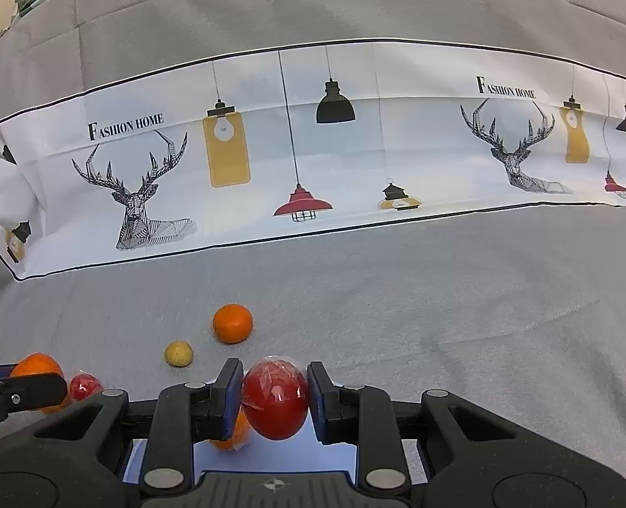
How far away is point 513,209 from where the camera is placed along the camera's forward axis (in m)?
0.50

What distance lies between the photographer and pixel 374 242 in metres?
0.46

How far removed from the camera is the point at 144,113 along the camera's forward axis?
0.52m

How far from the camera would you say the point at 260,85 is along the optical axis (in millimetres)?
518

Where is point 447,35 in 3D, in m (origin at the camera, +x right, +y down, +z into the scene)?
(0.218, -0.344, 0.494)

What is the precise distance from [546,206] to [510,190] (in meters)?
0.07

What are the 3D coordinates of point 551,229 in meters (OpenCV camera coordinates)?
(0.343, -0.041, 0.461)

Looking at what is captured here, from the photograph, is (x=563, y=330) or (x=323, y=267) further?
(x=323, y=267)

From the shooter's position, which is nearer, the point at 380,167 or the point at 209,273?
the point at 209,273

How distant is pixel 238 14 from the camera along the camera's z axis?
18.60 inches

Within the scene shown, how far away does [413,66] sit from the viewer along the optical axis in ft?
1.68

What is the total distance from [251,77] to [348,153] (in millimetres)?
185

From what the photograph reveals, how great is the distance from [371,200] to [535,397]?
1.164 feet

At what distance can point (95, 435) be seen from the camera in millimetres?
61

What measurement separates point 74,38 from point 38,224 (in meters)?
0.33

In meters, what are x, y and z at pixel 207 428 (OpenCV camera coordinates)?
(-0.028, 0.047, 0.090)

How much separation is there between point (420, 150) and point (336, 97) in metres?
0.15

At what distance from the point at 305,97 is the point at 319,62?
0.06 m

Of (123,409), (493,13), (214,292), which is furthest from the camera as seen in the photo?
(493,13)

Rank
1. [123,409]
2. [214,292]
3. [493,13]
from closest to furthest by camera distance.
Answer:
[123,409]
[214,292]
[493,13]

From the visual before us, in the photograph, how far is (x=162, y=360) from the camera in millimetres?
341

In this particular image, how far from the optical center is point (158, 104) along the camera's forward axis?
1.691 ft

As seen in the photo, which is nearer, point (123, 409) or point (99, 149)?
point (123, 409)
